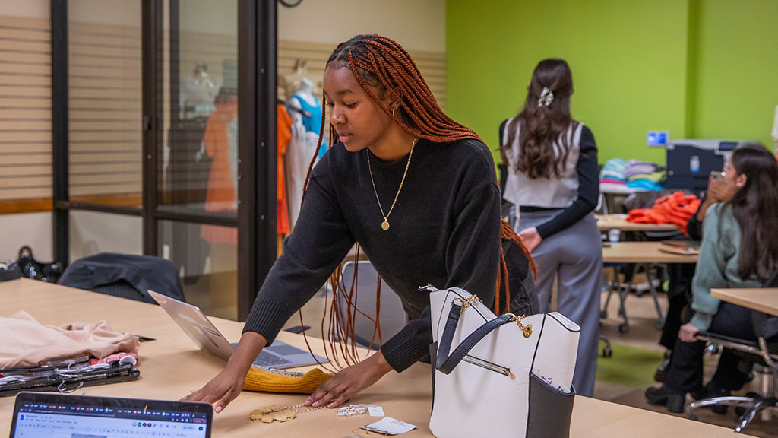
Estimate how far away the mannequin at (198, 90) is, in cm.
457.8
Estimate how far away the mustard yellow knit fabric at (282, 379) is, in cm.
170.1
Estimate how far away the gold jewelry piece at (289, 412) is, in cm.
156.4
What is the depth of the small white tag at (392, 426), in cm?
148.1
